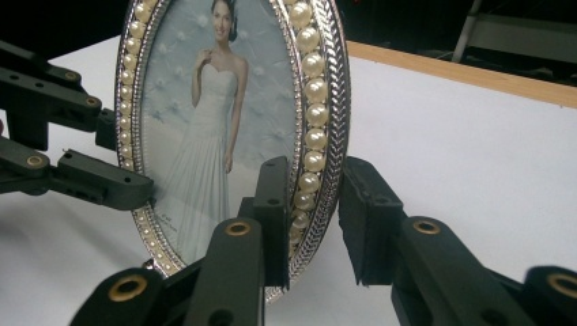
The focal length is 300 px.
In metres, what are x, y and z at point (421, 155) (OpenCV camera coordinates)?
(0.117, -0.006, 0.259)

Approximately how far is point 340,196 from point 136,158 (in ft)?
0.412

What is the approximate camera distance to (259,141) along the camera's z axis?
120mm

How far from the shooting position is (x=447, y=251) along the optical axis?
0.201ft

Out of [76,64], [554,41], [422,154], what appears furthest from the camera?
[554,41]

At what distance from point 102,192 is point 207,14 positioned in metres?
0.098

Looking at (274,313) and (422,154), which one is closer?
(274,313)

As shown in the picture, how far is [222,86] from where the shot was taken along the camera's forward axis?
12.7 cm

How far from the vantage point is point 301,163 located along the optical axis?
94 mm

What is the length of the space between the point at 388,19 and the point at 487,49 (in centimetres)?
49.6

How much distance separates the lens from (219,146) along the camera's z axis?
0.135m

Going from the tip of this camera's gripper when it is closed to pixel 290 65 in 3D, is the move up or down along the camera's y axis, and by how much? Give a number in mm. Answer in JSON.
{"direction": "up", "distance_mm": 38}

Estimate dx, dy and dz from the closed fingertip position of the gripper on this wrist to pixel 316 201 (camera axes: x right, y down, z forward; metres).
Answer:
(0.000, 0.006, -0.018)

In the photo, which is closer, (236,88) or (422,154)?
(236,88)

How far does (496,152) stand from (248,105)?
245 mm

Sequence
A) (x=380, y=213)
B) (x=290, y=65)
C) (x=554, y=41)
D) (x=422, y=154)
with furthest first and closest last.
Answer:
(x=554, y=41) > (x=422, y=154) > (x=290, y=65) > (x=380, y=213)

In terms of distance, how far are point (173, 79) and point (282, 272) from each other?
0.113 metres

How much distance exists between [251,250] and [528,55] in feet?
5.903

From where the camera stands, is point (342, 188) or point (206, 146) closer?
point (342, 188)

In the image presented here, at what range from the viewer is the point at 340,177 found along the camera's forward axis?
0.092m

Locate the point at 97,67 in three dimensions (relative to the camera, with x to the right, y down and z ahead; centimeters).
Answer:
(-26.2, -13.1, 40.3)

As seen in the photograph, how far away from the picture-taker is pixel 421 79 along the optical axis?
14.10 inches

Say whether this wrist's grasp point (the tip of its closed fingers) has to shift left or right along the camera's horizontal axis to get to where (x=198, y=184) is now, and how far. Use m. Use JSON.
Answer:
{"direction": "left", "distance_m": 0.053}

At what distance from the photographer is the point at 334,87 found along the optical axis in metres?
0.087

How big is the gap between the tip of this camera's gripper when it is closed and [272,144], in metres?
0.020

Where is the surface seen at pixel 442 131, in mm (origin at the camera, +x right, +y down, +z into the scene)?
(150, -31, 284)

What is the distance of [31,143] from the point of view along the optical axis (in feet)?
0.577
